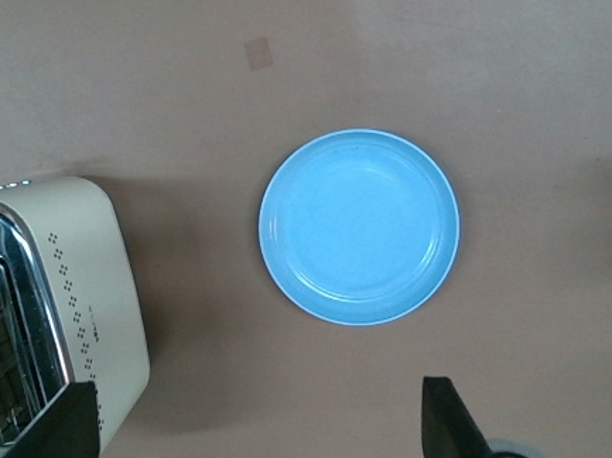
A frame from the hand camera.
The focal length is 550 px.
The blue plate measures 0.198 m across.
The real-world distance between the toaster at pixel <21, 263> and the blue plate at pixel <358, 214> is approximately 0.309 m.
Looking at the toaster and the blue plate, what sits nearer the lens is the toaster.
